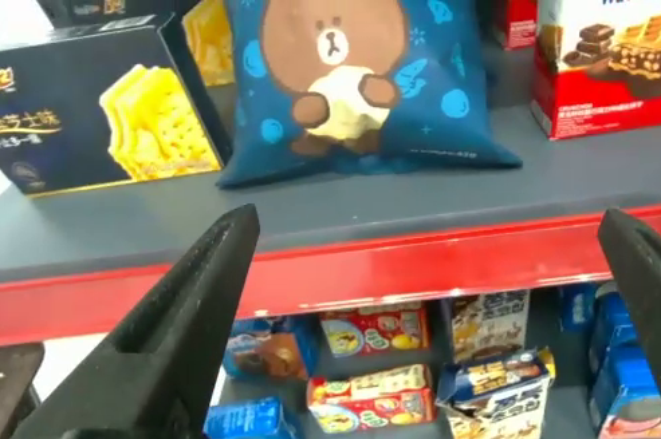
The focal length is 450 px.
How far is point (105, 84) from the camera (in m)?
0.28
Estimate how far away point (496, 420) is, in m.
0.46
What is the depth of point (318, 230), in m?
0.26
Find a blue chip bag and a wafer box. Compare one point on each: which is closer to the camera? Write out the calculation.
Blue chip bag: at (362, 74), depth ≈ 24.4 cm
Wafer box: at (625, 51), depth ≈ 26.9 cm
Depths: 24.4 < 26.9
Answer: blue chip bag
